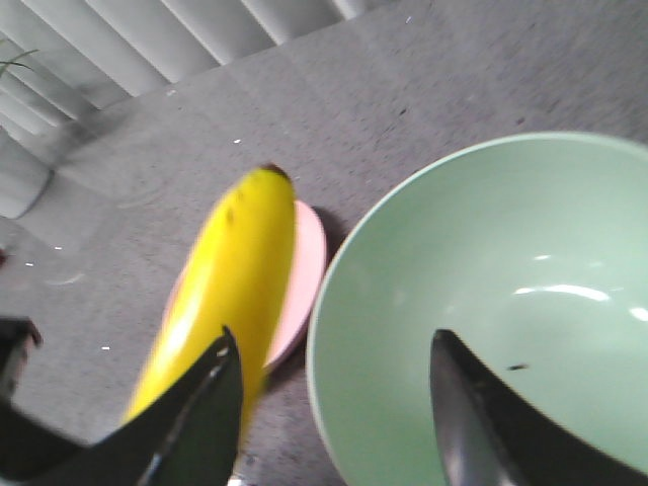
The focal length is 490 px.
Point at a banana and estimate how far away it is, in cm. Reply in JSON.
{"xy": [233, 286], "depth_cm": 15.4}
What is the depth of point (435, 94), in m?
0.476
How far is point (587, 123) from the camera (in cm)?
35.5
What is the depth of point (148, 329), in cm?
55.2
